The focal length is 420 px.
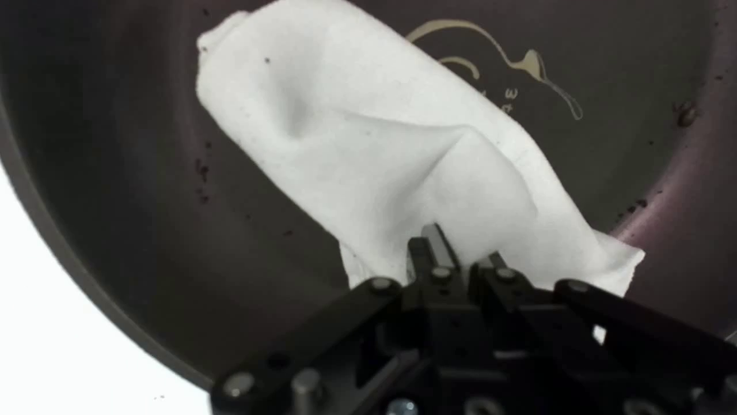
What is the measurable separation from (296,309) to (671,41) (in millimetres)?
209

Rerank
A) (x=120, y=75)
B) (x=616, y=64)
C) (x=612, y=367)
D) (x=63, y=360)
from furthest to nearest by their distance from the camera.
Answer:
1. (x=63, y=360)
2. (x=616, y=64)
3. (x=120, y=75)
4. (x=612, y=367)

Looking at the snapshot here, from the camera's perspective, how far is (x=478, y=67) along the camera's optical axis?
0.603 feet

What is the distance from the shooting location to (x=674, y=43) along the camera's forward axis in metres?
0.183

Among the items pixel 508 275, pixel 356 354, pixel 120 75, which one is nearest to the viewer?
pixel 356 354

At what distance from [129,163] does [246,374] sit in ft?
0.412

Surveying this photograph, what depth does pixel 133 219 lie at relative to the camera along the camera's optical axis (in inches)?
6.93

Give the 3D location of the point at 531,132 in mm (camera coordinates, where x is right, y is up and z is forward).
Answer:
(76, 36, 198)

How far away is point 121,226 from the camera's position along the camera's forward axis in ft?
0.560

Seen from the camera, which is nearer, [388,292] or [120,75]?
[388,292]

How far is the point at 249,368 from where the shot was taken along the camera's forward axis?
90 mm

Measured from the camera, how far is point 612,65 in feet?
0.611

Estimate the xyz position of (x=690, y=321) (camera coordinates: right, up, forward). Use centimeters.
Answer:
(14.8, -5.2, 19.4)

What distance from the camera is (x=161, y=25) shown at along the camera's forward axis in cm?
16.7

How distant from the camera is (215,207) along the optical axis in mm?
201

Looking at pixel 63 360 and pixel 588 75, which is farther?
pixel 63 360

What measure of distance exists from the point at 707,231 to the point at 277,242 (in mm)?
205

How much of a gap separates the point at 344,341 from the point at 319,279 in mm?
124

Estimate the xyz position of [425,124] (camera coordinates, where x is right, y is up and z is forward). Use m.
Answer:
(0.020, 0.030, 0.153)

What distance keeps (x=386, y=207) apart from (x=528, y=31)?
98 millimetres

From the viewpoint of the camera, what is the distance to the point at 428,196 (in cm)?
15.8

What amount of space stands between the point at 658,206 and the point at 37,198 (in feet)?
0.867

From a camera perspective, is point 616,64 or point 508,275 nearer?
point 508,275
